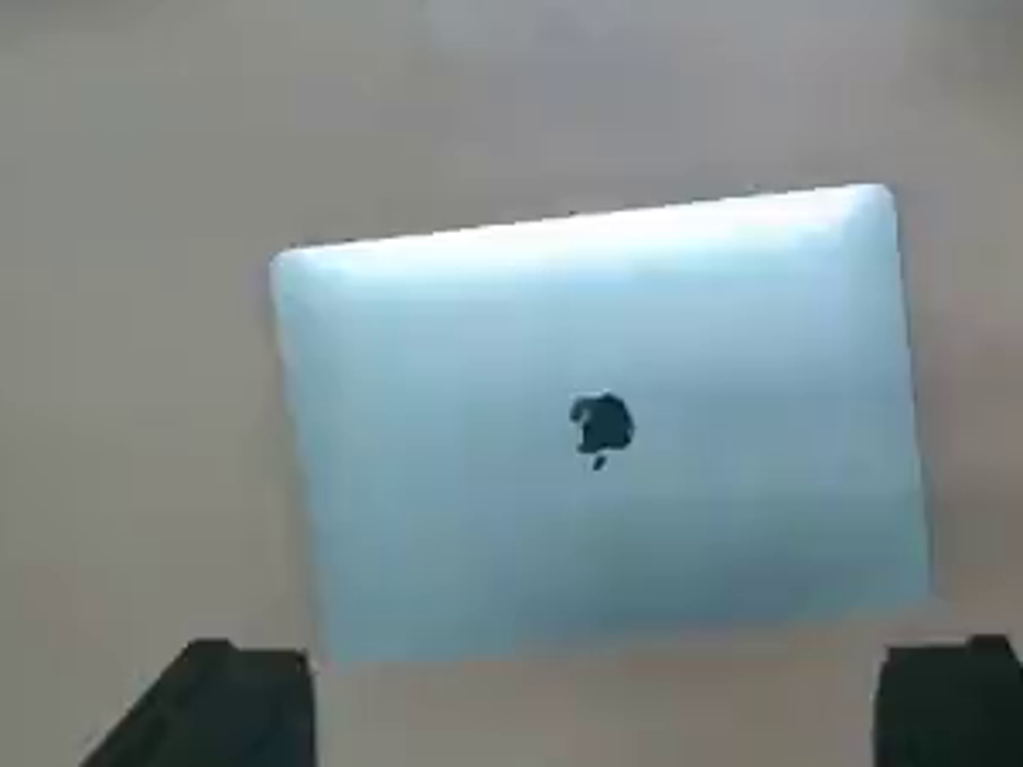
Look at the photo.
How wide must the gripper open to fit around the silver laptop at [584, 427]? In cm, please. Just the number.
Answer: 20.9
